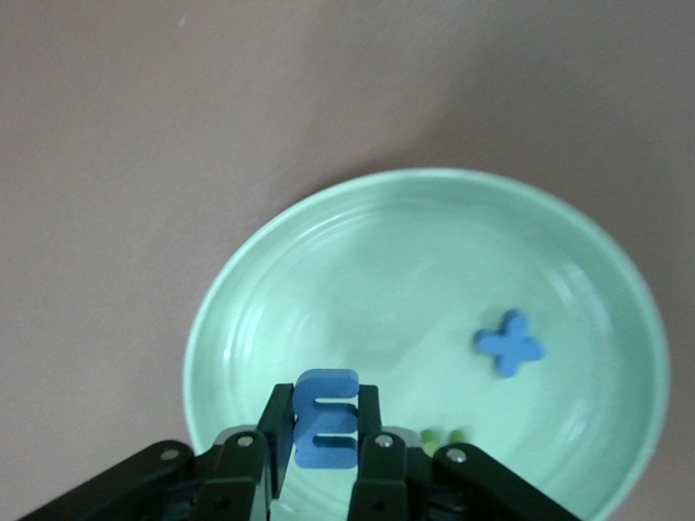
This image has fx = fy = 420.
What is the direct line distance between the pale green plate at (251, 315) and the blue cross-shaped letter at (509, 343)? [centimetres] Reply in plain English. The actual distance between the pale green plate at (251, 315) and the blue cross-shaped letter at (509, 343) is close to 11.5cm.
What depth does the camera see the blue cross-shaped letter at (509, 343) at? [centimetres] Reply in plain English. Seen from the camera, the blue cross-shaped letter at (509, 343) lies at a depth of 18.2cm.
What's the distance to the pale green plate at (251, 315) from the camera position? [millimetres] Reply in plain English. The z-distance from the camera to the pale green plate at (251, 315) is 190mm.
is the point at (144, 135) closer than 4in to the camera no
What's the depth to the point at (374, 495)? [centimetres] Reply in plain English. Seen from the camera, the point at (374, 495) lies at a depth of 8.8cm.
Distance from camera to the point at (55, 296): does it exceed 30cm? no
